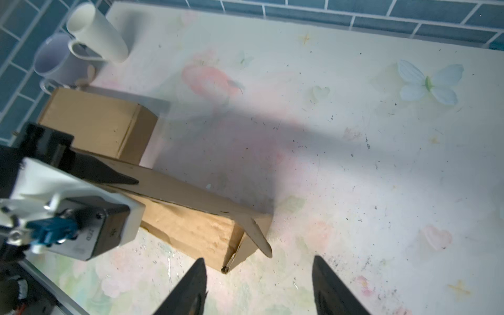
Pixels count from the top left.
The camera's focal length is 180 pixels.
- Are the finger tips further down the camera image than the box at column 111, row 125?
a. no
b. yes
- b
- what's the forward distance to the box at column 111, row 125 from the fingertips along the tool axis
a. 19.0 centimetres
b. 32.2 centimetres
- b
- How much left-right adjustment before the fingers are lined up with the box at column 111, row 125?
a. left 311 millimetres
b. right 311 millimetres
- a
